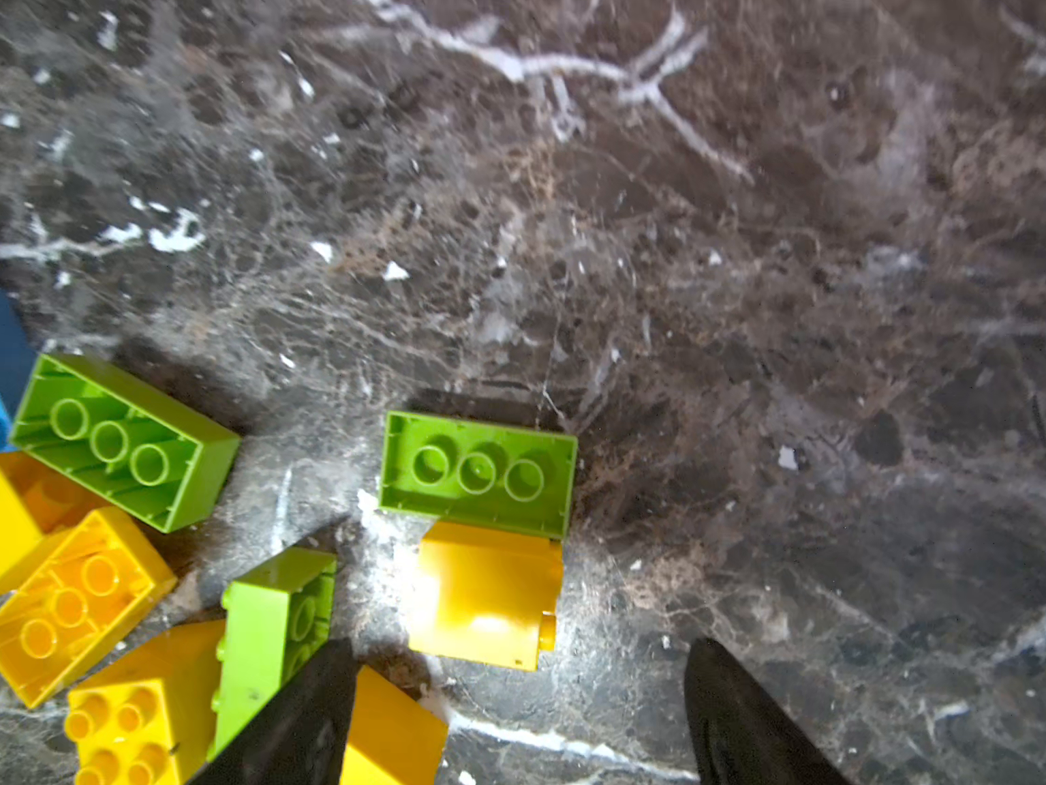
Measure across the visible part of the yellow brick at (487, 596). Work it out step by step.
Physical size ≈ 4.1 cm
Edge pixels: (415, 586), (556, 607)
Size in the image = √((556 − 415)² + (607 − 586)²) = 143 px
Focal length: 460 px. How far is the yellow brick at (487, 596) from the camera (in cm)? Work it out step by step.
Distance = focal length × physical size / size in the image = 460 × 4.1 / 143 = 13.2 cm
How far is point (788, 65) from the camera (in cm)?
15.2
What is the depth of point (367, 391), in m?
0.168
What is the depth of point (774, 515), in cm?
15.7
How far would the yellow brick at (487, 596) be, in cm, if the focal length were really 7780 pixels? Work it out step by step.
Distance = focal length × physical size / size in the image = 7780 × 4.1 / 143 = 223.1 cm
